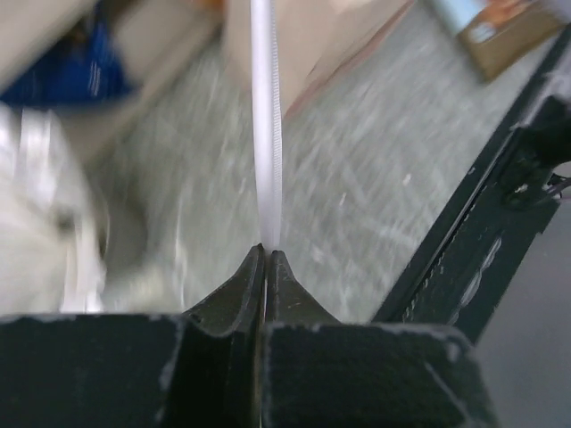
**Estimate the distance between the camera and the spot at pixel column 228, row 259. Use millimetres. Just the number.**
460

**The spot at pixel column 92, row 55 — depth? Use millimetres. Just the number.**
377

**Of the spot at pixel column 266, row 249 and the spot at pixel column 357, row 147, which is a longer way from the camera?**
spot at pixel column 357, row 147

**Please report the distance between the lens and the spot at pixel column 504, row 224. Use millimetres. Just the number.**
542

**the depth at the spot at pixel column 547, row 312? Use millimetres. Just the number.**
542

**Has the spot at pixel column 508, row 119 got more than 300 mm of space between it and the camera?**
Yes

